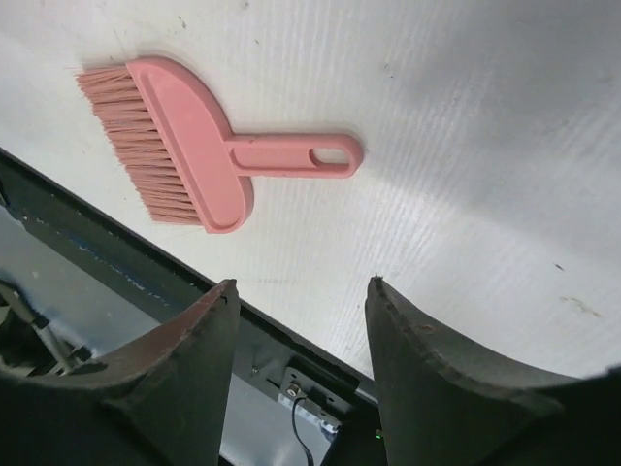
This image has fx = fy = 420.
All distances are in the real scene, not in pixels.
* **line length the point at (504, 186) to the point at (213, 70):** 6.0 in
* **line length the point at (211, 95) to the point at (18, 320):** 108.3 in
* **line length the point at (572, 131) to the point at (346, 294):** 6.5 in
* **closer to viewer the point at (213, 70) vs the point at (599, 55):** The point at (599, 55)
